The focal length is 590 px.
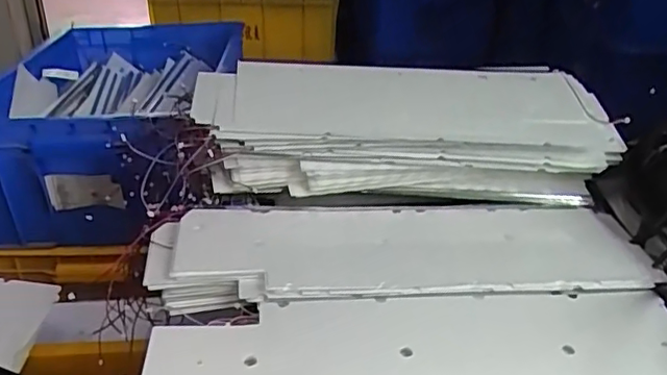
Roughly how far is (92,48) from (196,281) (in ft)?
3.039

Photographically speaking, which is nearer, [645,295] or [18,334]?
[645,295]

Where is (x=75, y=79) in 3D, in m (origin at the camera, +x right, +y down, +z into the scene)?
(-0.472, -0.198, 1.082)

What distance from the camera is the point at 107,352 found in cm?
65.1

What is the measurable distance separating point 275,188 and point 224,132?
82 millimetres

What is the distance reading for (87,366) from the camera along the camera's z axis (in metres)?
0.652

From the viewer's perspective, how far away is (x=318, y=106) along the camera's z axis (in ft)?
2.411

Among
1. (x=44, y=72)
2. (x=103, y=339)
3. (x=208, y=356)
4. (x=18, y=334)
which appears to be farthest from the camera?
(x=44, y=72)

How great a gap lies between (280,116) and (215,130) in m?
0.152

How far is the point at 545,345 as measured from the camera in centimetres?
46.7

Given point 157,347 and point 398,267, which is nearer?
point 157,347

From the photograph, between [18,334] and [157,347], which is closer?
[157,347]

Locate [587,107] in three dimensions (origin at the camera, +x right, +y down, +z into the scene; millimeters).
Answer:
(296, -93, 688)

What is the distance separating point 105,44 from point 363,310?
3.380 feet

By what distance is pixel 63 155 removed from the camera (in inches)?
30.95

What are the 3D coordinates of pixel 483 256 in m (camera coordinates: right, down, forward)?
(0.160, 0.074, 0.632)

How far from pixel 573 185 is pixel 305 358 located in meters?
0.392

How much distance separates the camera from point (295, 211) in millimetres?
598

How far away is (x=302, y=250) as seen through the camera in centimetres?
59.8

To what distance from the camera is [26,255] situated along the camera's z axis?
2.763 feet

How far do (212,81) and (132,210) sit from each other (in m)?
0.250

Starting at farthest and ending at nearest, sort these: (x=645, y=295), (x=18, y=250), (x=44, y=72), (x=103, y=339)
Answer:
(x=44, y=72) → (x=18, y=250) → (x=103, y=339) → (x=645, y=295)

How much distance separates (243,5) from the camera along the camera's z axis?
1708 mm
